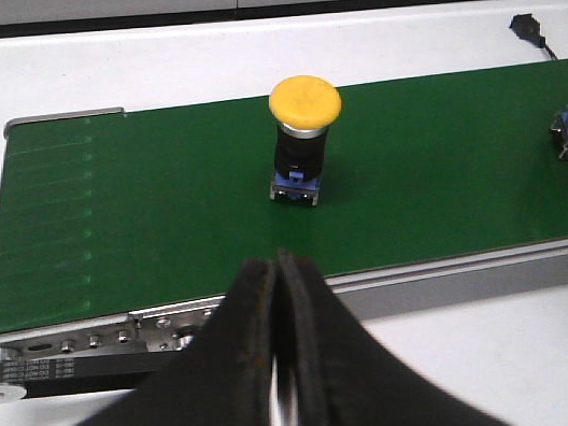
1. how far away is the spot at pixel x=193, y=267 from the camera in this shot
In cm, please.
About 29.8 cm
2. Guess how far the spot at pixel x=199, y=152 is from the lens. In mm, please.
About 344 mm
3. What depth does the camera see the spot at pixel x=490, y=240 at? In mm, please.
About 316 mm
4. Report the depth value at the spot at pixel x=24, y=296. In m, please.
About 0.283 m
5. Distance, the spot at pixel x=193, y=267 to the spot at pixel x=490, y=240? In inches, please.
About 6.8 in
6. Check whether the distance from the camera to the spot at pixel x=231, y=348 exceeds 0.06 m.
Yes
